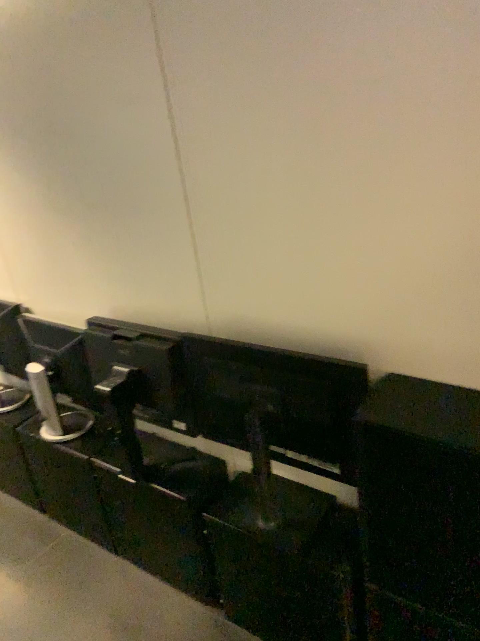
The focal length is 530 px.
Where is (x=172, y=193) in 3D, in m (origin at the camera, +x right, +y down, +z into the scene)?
(-0.18, -0.33, 1.45)

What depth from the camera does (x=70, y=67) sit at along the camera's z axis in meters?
1.50

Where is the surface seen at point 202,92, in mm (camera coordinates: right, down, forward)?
(-87, -525, 1269)

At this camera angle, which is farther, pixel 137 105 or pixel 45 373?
pixel 45 373

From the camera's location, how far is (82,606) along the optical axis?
1867 millimetres

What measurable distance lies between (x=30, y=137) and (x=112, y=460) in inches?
43.5

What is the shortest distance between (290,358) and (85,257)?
84 centimetres

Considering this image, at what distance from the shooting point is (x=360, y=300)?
4.06ft

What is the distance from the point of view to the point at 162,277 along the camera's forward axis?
162 centimetres

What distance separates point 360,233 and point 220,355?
510 millimetres

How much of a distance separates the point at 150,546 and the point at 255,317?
1.02m

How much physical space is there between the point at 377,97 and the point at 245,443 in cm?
94

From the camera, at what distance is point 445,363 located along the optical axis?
117cm

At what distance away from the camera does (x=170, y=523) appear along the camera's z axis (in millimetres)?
1743

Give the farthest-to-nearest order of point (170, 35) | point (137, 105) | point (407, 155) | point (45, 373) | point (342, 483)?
point (45, 373)
point (342, 483)
point (137, 105)
point (170, 35)
point (407, 155)

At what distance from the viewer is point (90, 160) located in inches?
63.1

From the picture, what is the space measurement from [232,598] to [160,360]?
2.71 feet

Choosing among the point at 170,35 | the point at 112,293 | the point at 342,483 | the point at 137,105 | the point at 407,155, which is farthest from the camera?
the point at 112,293

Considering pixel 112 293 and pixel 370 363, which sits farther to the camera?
pixel 112 293

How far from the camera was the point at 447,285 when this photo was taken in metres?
1.10

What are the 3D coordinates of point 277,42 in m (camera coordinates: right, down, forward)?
(0.08, -0.56, 1.11)

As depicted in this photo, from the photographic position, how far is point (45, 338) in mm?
2010

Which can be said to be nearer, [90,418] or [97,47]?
[97,47]
